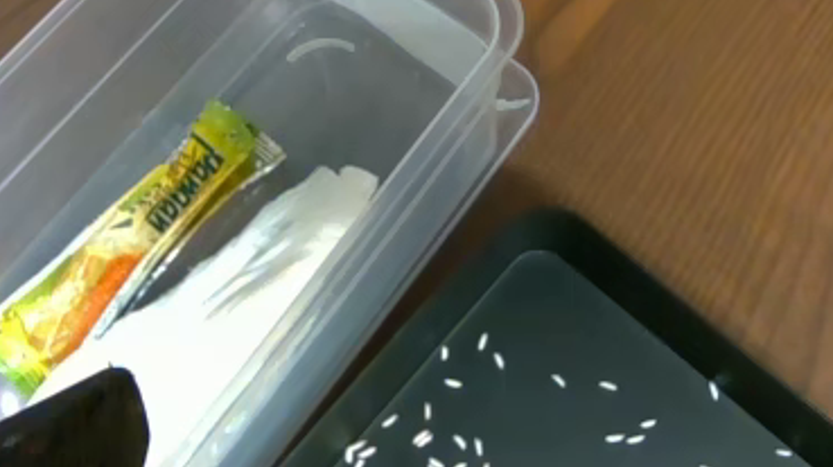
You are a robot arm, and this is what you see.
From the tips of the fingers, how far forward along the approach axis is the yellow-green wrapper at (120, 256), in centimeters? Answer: The yellow-green wrapper at (120, 256): 17.7 cm.
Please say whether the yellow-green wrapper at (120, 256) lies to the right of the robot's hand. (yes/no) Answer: no
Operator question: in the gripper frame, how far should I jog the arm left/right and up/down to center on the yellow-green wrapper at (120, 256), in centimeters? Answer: Move 15.1 cm to the left and 8.1 cm down.
